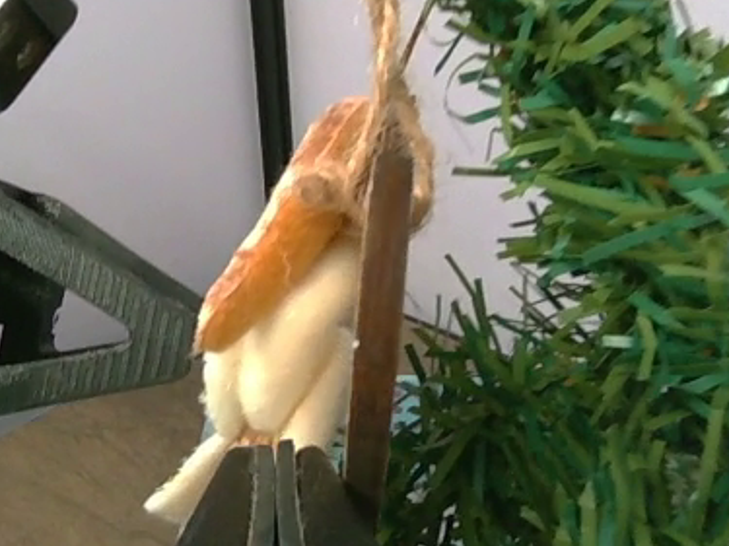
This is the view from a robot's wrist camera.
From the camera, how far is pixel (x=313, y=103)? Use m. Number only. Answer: 0.888
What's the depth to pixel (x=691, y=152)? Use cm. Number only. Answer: 9.7
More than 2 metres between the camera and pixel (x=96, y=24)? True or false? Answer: false
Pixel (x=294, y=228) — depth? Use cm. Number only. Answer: 10.8
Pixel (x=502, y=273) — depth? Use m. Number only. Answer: 0.803
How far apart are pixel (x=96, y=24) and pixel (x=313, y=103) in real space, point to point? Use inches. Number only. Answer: 10.8
